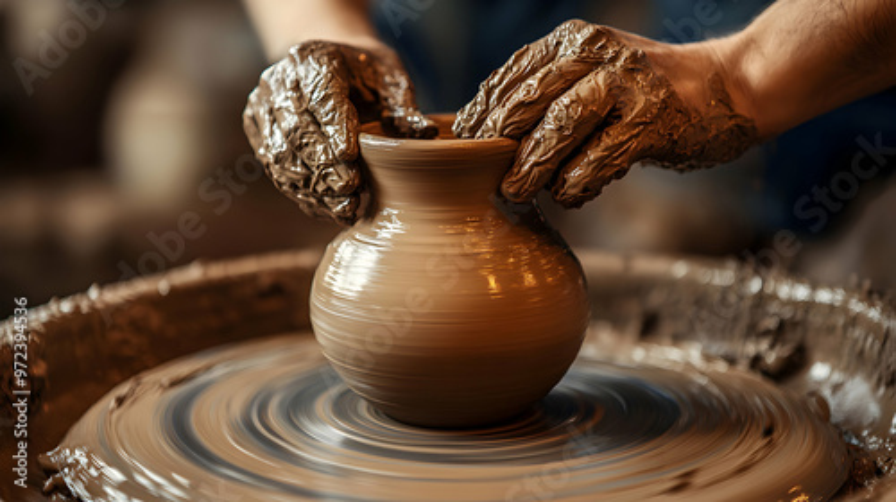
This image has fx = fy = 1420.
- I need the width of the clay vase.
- Roughly 6.3 inches
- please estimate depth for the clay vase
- Roughly 30.2 inches
